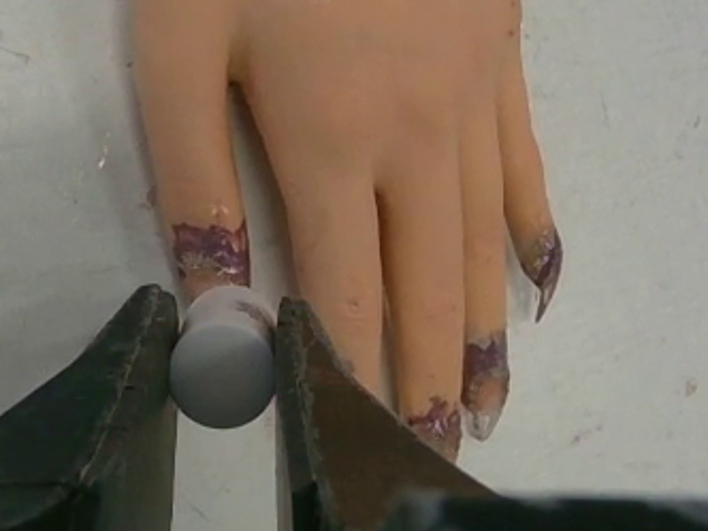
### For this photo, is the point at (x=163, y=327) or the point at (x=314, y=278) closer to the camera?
The point at (x=163, y=327) sits closer.

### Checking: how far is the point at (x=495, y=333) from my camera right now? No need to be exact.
The camera is 23cm from the point at (x=495, y=333).

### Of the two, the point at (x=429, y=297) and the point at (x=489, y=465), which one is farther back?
The point at (x=489, y=465), I'd say.

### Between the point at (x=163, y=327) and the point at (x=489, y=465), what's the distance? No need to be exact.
About 14cm, straight-line.

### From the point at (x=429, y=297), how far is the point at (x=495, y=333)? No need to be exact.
Looks like 3cm.

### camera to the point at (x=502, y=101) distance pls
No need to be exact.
The camera is 21cm from the point at (x=502, y=101).

